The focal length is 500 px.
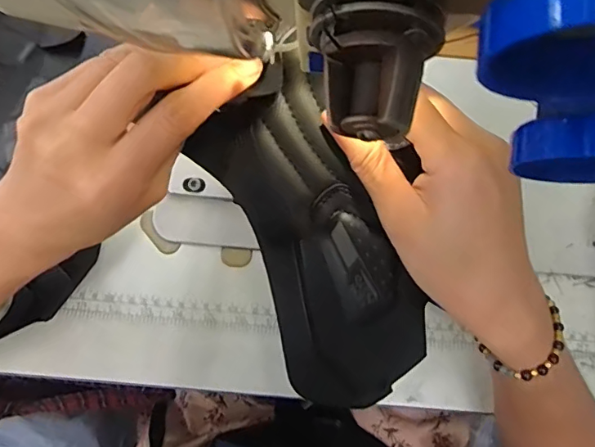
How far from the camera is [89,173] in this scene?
0.195 meters

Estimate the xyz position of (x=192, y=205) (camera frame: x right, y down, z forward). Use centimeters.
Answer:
(-8.7, -1.5, 42.0)

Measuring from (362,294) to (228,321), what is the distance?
0.637 ft

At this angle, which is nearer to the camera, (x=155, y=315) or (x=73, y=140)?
(x=73, y=140)

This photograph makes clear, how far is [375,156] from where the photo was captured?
213 millimetres

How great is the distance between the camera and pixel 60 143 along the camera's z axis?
195mm

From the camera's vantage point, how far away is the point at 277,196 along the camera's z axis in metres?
0.240

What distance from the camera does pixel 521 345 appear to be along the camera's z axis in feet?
0.736

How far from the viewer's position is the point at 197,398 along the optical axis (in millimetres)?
581

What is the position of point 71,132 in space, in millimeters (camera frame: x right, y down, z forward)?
(-86, -35, 195)

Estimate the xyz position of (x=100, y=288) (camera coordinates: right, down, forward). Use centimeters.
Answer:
(-16.0, 5.3, 41.6)

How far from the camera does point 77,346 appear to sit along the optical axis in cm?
40.4

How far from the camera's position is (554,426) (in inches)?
11.19

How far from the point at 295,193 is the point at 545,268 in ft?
0.887

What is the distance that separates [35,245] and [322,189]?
0.136 metres

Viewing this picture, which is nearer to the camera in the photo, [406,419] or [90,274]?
[90,274]

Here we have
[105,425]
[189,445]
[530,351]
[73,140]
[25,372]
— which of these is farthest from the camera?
[105,425]

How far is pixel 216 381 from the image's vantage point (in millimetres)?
396

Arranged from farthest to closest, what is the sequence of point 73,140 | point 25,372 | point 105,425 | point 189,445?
point 105,425
point 189,445
point 25,372
point 73,140

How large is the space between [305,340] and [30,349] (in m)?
0.265

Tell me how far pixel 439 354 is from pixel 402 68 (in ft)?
1.103

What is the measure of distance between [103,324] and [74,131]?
0.253 metres

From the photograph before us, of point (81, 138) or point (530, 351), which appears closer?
point (81, 138)
